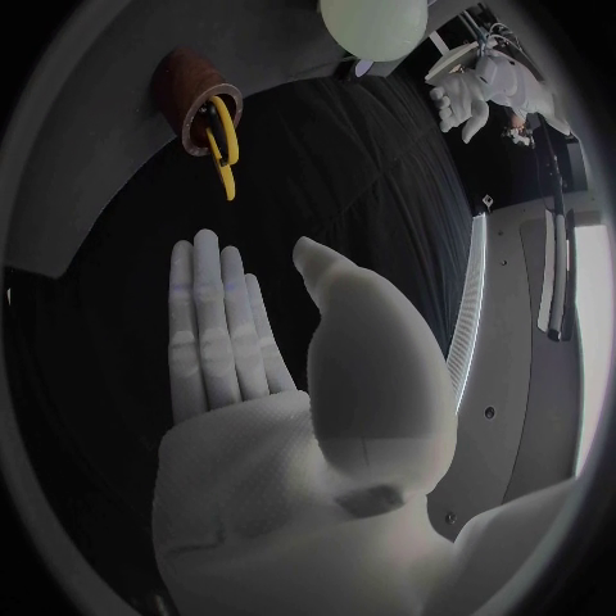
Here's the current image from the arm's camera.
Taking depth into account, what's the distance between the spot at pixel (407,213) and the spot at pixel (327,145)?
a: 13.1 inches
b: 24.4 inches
b
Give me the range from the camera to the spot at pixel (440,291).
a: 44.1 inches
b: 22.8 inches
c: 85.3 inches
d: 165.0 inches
a
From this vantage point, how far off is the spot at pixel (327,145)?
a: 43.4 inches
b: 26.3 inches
b
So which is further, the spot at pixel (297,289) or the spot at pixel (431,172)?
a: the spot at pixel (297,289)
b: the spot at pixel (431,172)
b
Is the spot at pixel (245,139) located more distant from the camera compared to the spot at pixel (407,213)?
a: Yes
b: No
b
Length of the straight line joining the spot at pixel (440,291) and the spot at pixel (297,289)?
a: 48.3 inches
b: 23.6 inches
a
